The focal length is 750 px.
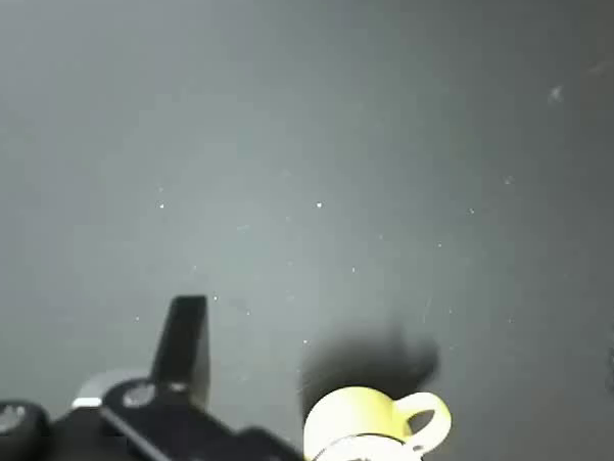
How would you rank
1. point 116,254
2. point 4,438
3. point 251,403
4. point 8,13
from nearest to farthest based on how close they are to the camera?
1. point 4,438
2. point 8,13
3. point 116,254
4. point 251,403

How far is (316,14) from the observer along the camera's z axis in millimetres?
541

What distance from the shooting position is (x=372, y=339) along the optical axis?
2.031 ft

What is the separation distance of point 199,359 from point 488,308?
512mm

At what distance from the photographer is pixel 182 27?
0.537 m

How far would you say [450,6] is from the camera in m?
0.546

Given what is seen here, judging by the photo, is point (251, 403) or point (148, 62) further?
point (251, 403)

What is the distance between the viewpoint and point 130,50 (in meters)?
0.539

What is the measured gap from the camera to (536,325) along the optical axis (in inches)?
24.61

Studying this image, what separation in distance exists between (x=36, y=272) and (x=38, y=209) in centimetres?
5.3

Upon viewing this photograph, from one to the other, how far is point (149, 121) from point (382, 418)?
0.941 ft

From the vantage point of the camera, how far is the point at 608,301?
0.623 m

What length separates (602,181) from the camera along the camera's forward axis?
592 mm

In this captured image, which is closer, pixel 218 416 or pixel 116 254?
pixel 116 254

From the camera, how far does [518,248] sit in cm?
60.4

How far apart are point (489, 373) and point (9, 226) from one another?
16.07 inches

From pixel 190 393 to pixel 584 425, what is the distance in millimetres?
609

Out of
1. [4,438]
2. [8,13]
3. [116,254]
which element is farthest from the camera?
[116,254]

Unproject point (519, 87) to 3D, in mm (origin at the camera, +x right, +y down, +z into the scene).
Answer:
(157, -106, 566)

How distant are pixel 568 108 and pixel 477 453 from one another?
30.1cm

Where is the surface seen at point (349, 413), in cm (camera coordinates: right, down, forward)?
(3.3, 14.2, 58.4)

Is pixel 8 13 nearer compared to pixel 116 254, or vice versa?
pixel 8 13

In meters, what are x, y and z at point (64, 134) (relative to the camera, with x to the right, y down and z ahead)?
(-0.181, -0.072, 0.554)
